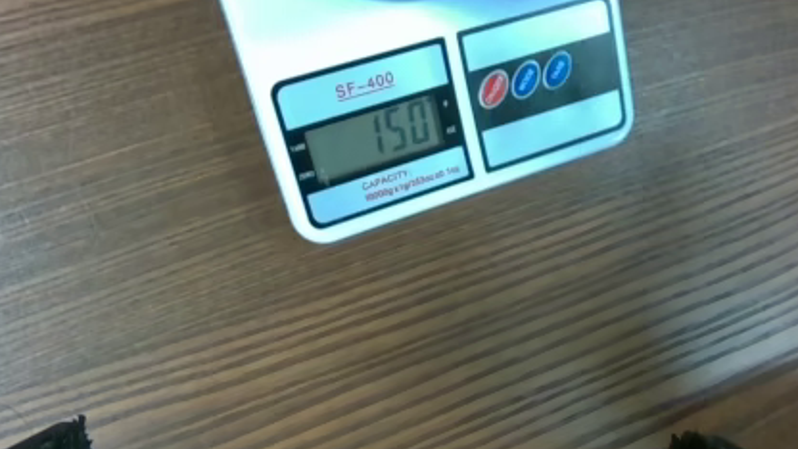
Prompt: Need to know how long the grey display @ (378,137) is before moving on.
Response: 5.0 cm

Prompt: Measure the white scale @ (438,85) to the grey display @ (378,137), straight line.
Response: 3.0 cm

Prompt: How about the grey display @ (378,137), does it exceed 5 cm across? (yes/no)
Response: No

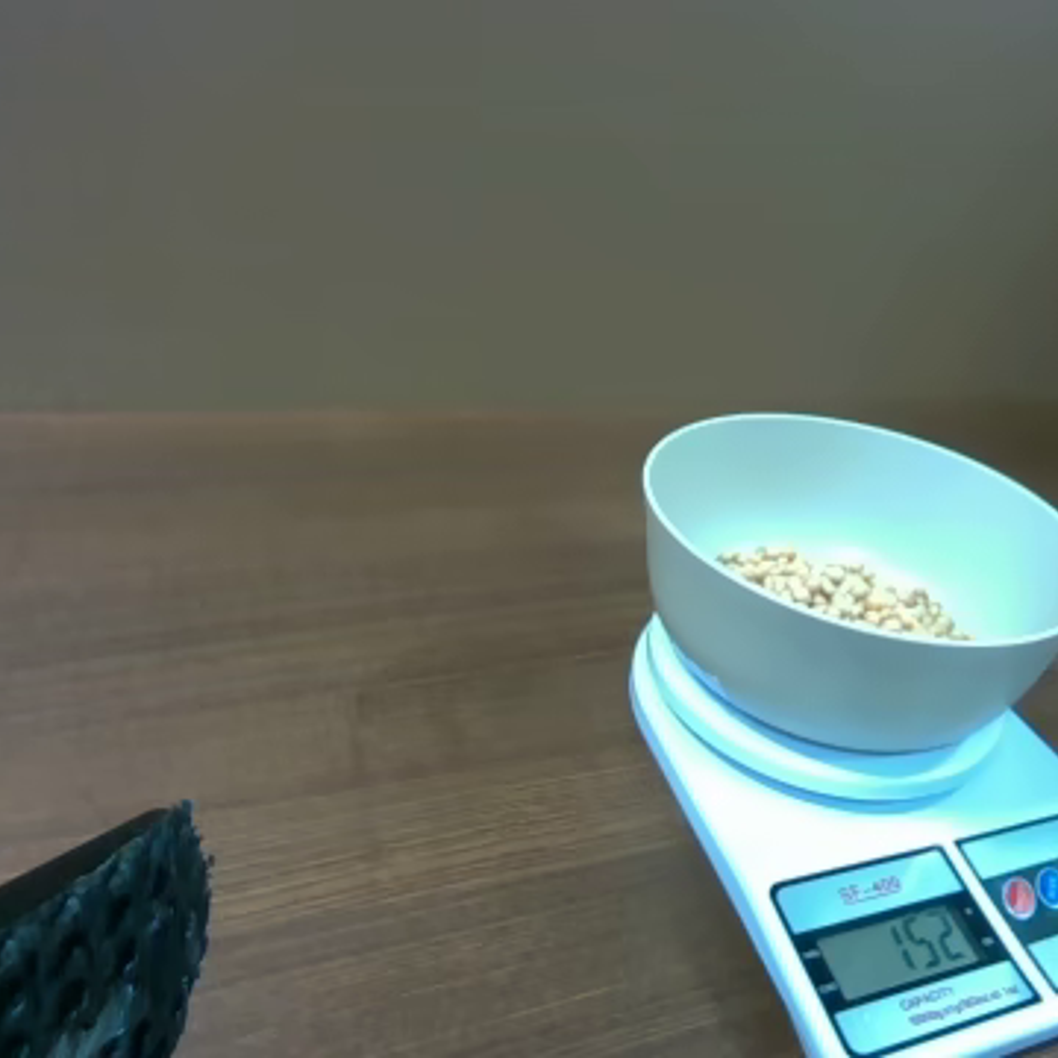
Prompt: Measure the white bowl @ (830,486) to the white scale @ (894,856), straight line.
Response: 17.0 cm

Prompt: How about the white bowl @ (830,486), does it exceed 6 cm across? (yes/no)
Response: Yes

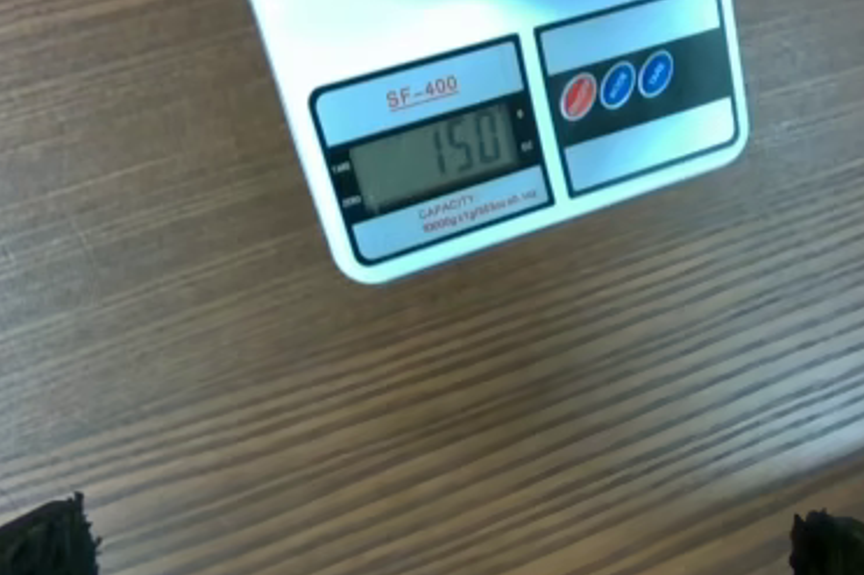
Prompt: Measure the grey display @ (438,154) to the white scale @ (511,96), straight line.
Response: 2.9 cm

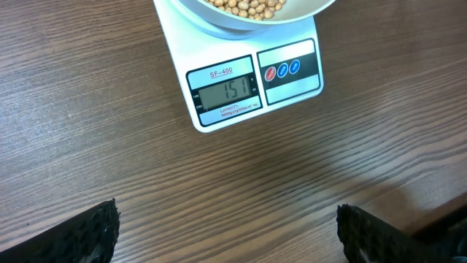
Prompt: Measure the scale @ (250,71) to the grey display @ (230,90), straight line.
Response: 2.7 cm

